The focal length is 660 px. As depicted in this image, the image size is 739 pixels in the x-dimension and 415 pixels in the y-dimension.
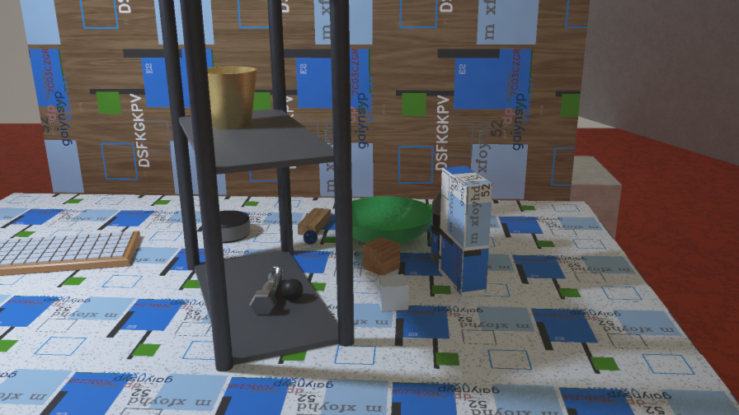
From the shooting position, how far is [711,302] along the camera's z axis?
2.541 metres

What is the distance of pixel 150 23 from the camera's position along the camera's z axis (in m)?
1.478

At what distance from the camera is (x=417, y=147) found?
153.3 cm

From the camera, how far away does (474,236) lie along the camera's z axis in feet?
3.072

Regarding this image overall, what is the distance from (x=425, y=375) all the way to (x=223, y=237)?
52.1cm

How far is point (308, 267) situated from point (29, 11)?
3.150ft

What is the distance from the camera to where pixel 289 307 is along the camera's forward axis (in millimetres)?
921

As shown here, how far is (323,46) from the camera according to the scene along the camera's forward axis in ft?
4.823

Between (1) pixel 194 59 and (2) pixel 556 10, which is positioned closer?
(1) pixel 194 59

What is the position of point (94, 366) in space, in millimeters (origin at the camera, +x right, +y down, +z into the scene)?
(-335, 194, 797)

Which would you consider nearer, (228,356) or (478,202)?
(228,356)

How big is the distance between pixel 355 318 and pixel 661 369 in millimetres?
390

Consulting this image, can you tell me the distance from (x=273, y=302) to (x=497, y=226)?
51.8 cm

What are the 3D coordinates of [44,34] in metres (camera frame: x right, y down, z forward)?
(-0.745, -0.398, 1.501)

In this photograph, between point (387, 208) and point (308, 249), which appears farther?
point (387, 208)

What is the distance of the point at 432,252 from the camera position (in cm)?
108.3

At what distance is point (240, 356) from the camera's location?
0.802 metres

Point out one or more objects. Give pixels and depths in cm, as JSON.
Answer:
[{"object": "block", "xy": [314, 221], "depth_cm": 121.3}, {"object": "ball", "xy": [292, 289], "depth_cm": 92.4}, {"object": "bowl", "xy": [389, 218], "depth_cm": 124.1}]
